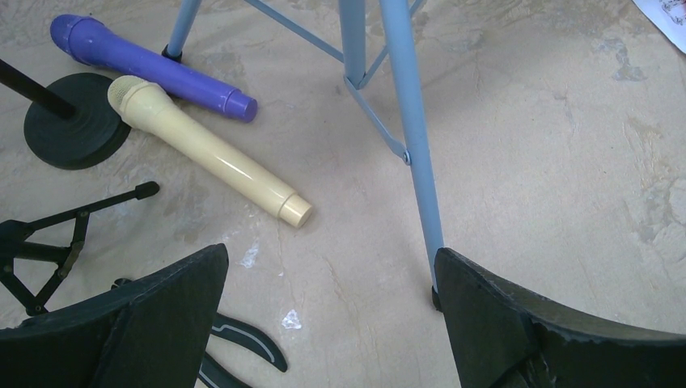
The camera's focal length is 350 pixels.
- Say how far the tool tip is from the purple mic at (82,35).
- I'd put it at 388 millimetres.
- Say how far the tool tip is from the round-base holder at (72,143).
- I'd put it at 350 millimetres.
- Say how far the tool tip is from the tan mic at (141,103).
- I'd put it at 288 millimetres.
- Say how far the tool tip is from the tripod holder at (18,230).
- I'd put it at 264 millimetres.
